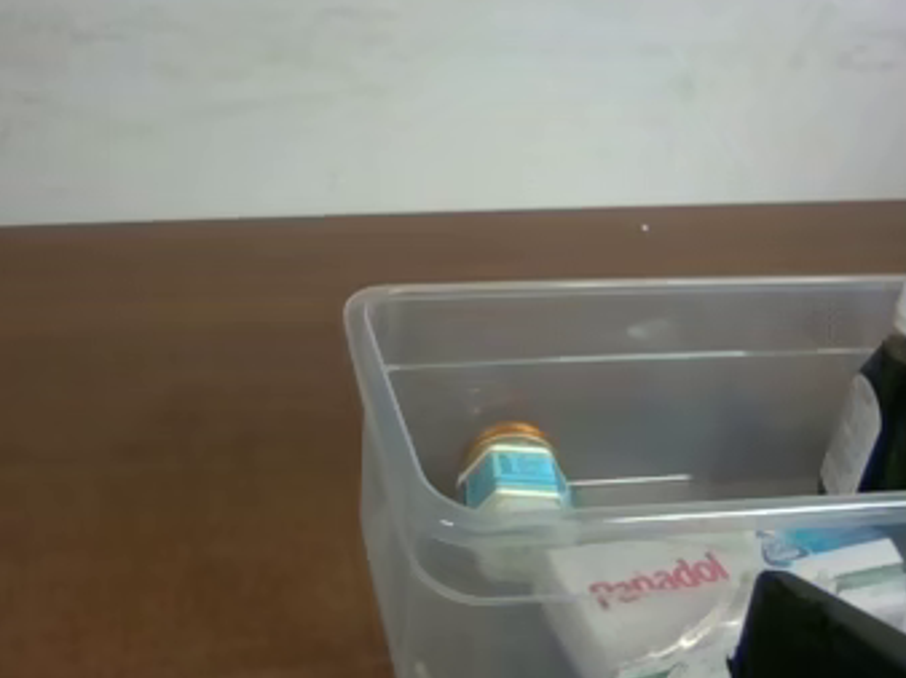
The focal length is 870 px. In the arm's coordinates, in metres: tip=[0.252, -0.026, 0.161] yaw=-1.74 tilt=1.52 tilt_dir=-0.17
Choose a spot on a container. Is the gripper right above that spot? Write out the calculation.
Container: pixel (679, 376)
Spot straight below the gripper: below the image
Gap right in the image ≈ 0.149 m
Gap up in the image ≈ 0.229 m
Image right, in the arm's axes = (cos(yaw), sin(yaw)) = (cos(-1.74), sin(-1.74)) = (-0.168, -0.986)
Image up, in the arm's axes = (-sin(yaw), cos(yaw)) = (0.986, -0.168)
Move = gap right × image right + gap up × image up = 0.149 × (-0.168, -0.986) + 0.229 × (0.986, -0.168) = (0.201, -0.185) m
Goal = tip + move = (0.252, -0.026) + (0.201, -0.185) = (0.453, -0.211) m
Length of the move = √(0.201² + (-0.185)²) = 0.273 m
Lined up (within 0.02 m)? 0.273 ≥ 0.02, so no
